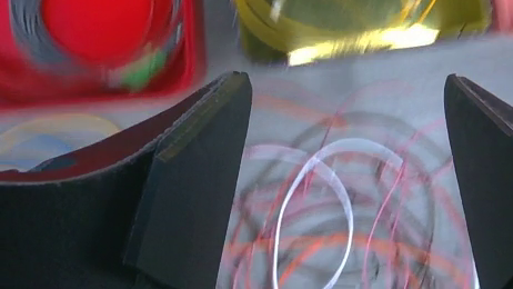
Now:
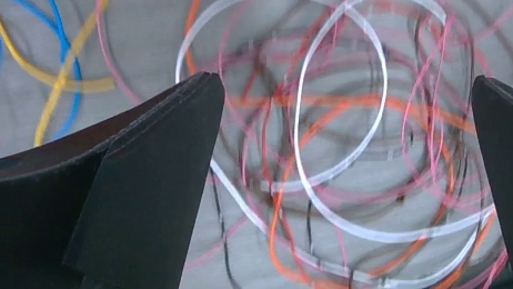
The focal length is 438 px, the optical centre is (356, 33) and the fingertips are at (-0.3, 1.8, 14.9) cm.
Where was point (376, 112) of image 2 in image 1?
[347, 248]
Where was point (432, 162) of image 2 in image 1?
out of view
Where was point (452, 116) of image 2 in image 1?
[418, 250]
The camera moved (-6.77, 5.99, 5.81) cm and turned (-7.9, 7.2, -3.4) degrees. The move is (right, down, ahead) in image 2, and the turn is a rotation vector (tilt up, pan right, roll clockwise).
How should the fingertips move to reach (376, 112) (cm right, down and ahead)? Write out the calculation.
In image 1: (347, 248)
Lens distortion: small
Without the rotation = (347, 248) rotated by (7.9, -7.2, 3.4) degrees = (283, 177)
Shift in x = 283 − 376 = -93 px
Pixels from centre = 283 − 356 = -73 px
Depth = (focal length × move right − pixels from centre × move ahead) ÷ shift = (438 × (-6.77) − (-73) × 5.81) ÷ (-93) = (-2965.26 − (-424.13)) ÷ (-93) = -2541.13 ÷ (-93) = 27.3 cm
Right of the camera = (x − centre x) × depth ÷ focal length = (376 − 356) × 27.3 ÷ 438 = 1.2 cm
Down from the camera = (y − centre y) × depth ÷ focal length = (112 − 33) × 27.3 ÷ 438 = 4.9 cm
Offset = (right, down, depth) − fingertips = (1.2, 4.9, 27.3) − (-0.3, 1.8, 14.9) = (1.5, 3.1, 12.4) cm
Between the fingers? no
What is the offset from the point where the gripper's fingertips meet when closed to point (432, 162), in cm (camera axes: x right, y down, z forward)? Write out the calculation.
In image 1: out of view, so can't triangulate
Estimated depth ≈ 28.5 cm
Right of the camera = (x − centre x) × depth ÷ focal length = (432 − 356) × 28.5 ÷ 438 = 4.9 cm
Down from the camera = (y − centre y) × depth ÷ focal length = (162 − 33) × 28.5 ÷ 438 = 8.4 cm
Offset = (right, down, depth) − fingertips = (4.9, 8.4, 28.5) − (-0.3, 1.8, 14.9) = (5.2, 6.6, 13.6) cm
Between the fingers? no
